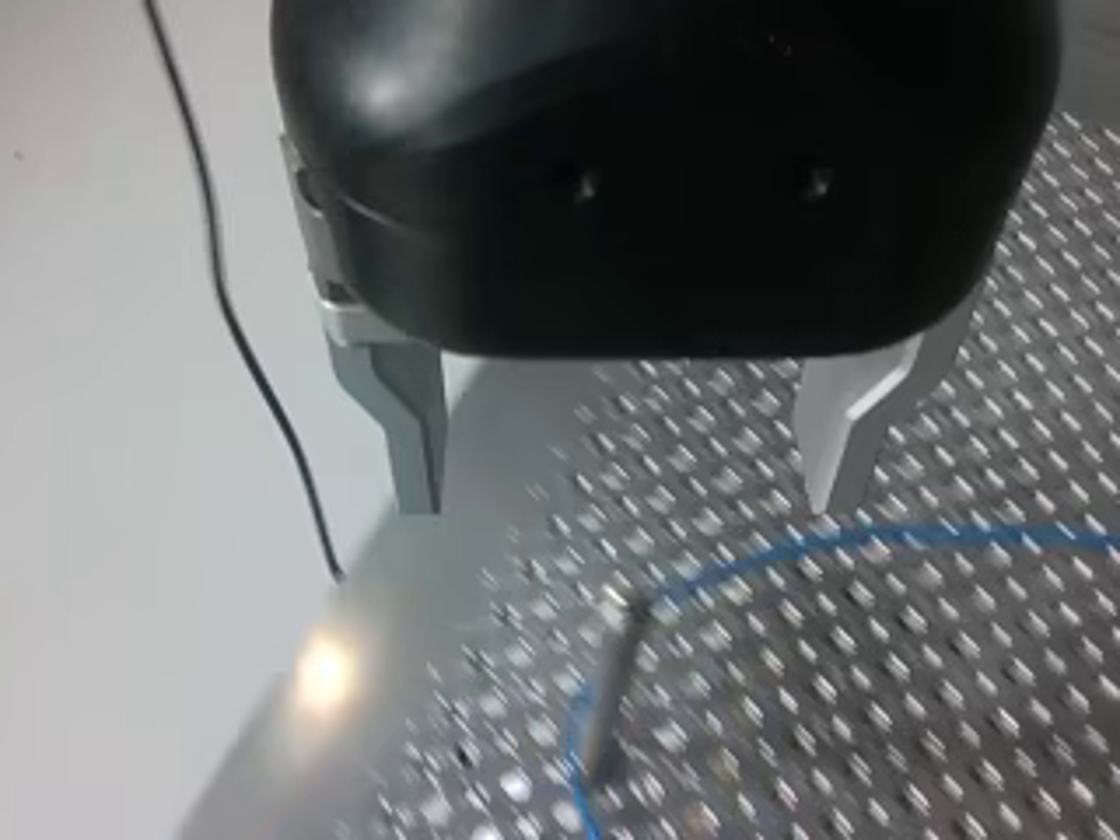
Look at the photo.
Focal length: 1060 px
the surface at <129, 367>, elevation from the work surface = 0.0 cm
